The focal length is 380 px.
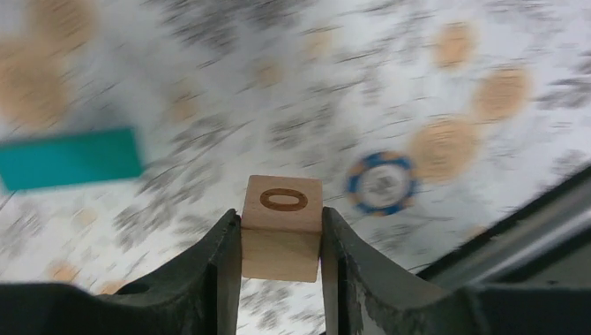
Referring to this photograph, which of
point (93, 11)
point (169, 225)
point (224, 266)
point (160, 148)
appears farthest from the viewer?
point (169, 225)

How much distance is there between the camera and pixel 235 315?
123 millimetres

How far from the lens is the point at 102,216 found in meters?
0.22

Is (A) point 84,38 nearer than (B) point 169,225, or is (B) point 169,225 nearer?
(A) point 84,38

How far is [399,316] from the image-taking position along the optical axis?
48 mm

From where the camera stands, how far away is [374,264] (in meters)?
0.09

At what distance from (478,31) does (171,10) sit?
0.481 ft

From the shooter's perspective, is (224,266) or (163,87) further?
(163,87)

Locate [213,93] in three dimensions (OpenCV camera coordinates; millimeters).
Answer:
(-42, -37, 192)

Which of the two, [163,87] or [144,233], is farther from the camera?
[144,233]

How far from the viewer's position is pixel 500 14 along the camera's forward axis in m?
0.18

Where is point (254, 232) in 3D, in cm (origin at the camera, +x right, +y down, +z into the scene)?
(-1.5, 2.4, 13.7)

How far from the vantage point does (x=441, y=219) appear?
233 millimetres

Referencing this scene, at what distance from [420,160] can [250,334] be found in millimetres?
165

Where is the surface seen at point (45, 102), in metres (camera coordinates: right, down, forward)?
(-0.127, -0.033, 0.189)

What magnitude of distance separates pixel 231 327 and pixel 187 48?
0.425 ft

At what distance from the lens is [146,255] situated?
23.2cm

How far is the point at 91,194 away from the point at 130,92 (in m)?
0.07

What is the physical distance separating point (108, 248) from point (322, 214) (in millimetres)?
157

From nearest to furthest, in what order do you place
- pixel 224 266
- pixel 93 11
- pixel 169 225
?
pixel 224 266 → pixel 93 11 → pixel 169 225

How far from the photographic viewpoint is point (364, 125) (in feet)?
0.67

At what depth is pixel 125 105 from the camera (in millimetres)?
192

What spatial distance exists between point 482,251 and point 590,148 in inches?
3.34
